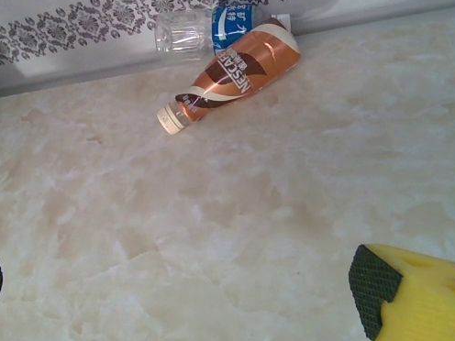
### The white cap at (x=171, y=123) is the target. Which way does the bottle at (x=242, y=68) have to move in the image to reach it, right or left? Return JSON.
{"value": "left"}

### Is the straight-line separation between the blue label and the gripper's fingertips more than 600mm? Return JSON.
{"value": false}

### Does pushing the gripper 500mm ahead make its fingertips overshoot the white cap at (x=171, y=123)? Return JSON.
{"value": true}

